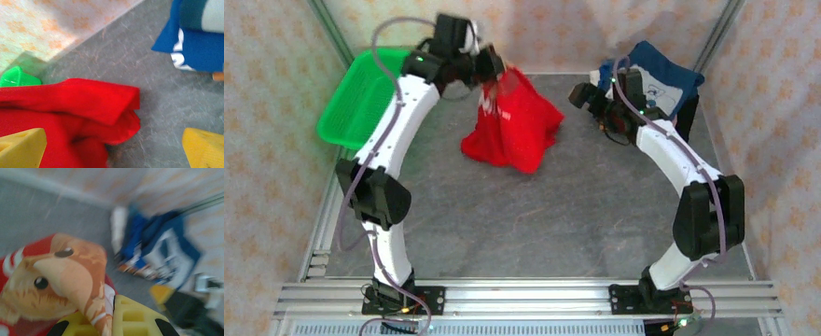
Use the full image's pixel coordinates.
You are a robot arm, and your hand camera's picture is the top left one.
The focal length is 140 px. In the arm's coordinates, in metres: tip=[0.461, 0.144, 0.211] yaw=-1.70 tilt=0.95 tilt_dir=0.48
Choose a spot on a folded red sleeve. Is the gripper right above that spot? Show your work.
Folded red sleeve: at (84, 101)
Spot straight below the gripper: (182, 126)
Offset right in the picture ≈ -0.114 m
Offset up in the picture ≈ 0.040 m
Picture right, in the arm's axes = (cos(yaw), sin(yaw)) = (cos(-1.70), sin(-1.70)) = (-0.129, -0.992)
Picture up, in the arm's axes = (-sin(yaw), cos(yaw)) = (0.992, -0.129)
Move = offset right × picture right + offset up × picture up = -0.114 × (-0.129, -0.992) + 0.040 × (0.992, -0.129) = (0.054, 0.108) m
Target = tip + move = (0.461, 0.144) + (0.054, 0.108) = (0.515, 0.252) m
Distance to move = √(0.054² + 0.108²) = 0.121 m
Lined up (within 0.02 m)? 0.121 ≥ 0.02, so no
